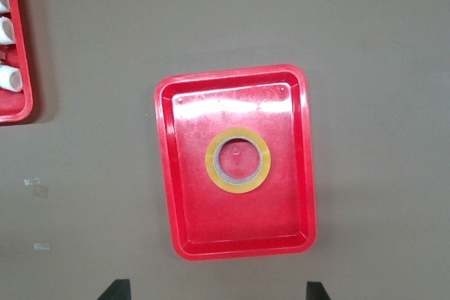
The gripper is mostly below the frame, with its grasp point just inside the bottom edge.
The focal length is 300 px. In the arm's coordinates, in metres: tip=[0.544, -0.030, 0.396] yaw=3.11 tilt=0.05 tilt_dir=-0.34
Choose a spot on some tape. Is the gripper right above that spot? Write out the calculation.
Tape: at (231, 184)
Spot straight below the gripper: (243, 190)
Error right in the picture ≈ -0.019 m
Error up in the picture ≈ 0.016 m
Picture right, in the arm's axes = (cos(yaw), sin(yaw)) = (cos(3.11), sin(3.11)) = (-1.000, 0.032)
Picture up, in the arm's axes = (-sin(yaw), cos(yaw)) = (-0.032, -1.000)
Move = error right × picture right + error up × picture up = -0.019 × (-1.000, 0.032) + 0.016 × (-0.032, -1.000) = (0.018, -0.017) m
Target = tip + move = (0.544, -0.030) + (0.018, -0.017) = (0.562, -0.047) m
Length of the move = √(0.018² + (-0.017)²) = 0.025 m
Lined up (within 0.02 m)? 0.025 ≥ 0.02, so no
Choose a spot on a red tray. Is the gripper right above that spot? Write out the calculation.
Red tray: at (222, 219)
Spot straight below the gripper: (243, 190)
Error right in the picture ≈ -0.041 m
Error up in the picture ≈ -0.055 m
Picture right, in the arm's axes = (cos(yaw), sin(yaw)) = (cos(3.11), sin(3.11)) = (-1.000, 0.032)
Picture up, in the arm's axes = (-sin(yaw), cos(yaw)) = (-0.032, -1.000)
Move = error right × picture right + error up × picture up = -0.041 × (-1.000, 0.032) + (-0.055) × (-0.032, -1.000) = (0.043, 0.054) m
Target = tip + move = (0.544, -0.030) + (0.043, 0.054) = (0.587, 0.024) m
Length of the move = √(0.043² + 0.054²) = 0.069 m
Lined up (within 0.02 m)? 0.069 ≥ 0.02, so no
